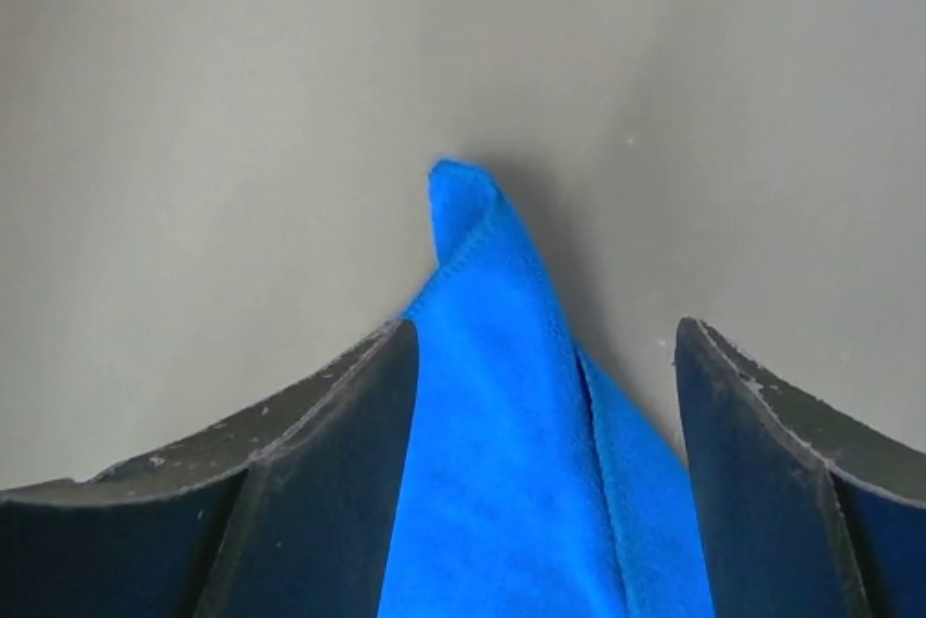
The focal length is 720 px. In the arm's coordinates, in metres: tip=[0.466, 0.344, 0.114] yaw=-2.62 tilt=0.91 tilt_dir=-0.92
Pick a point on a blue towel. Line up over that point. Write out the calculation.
Blue towel: pixel (545, 549)
Spot straight below the gripper: (594, 307)
Offset right in the picture: about -0.015 m
Offset up in the picture: about -0.081 m
Picture right, in the arm's axes = (cos(yaw), sin(yaw)) = (cos(-2.62), sin(-2.62)) = (-0.867, -0.498)
Picture up, in the arm's axes = (-sin(yaw), cos(yaw)) = (0.498, -0.867)
Move = offset right * picture right + offset up * picture up = -0.015 * (-0.867, -0.498) + (-0.081) * (0.498, -0.867) = (-0.027, 0.078) m
Target = tip + move = (0.466, 0.344) + (-0.027, 0.078) = (0.439, 0.422) m
Distance to move = sqrt((-0.027)^2 + 0.078^2) = 0.083 m
Lined up before the move (within 0.02 m)? 0.083 >= 0.02, so no
